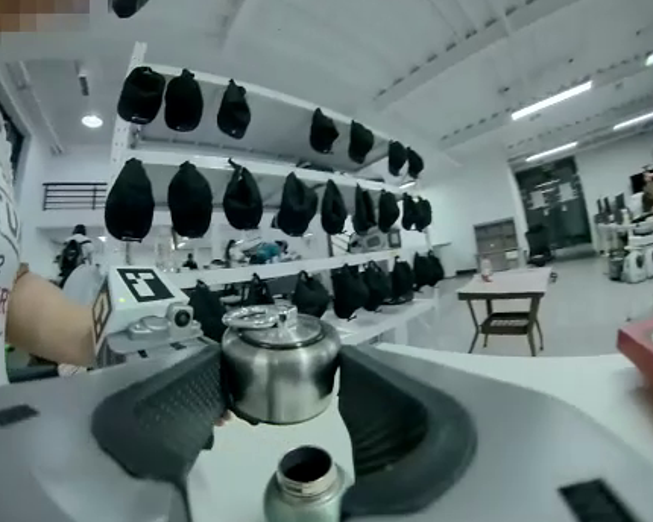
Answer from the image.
From the viewpoint of this photo, the steel lid at pixel x=287, y=331 is 10.3 cm away.
The estimated depth of the spot at x=248, y=141 from the camera is 130.3 cm.
The distance between the lens and the spot at x=328, y=155 is 170.6 cm.
